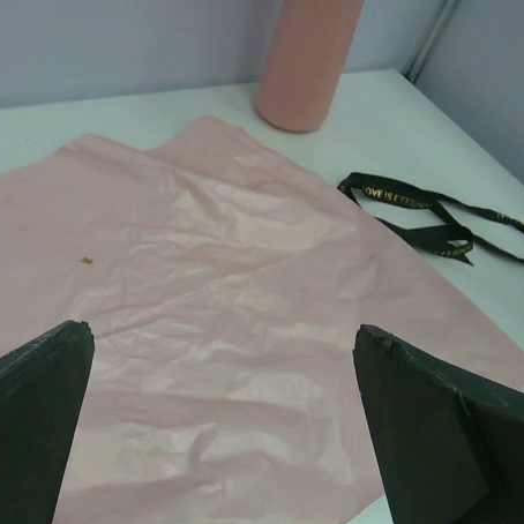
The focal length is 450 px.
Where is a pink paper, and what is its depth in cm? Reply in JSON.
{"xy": [229, 287], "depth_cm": 51.8}
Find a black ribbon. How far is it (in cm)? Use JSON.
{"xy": [450, 239], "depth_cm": 63.5}
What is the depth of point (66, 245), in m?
0.512
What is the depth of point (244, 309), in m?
0.505
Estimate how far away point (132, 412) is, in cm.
41.2
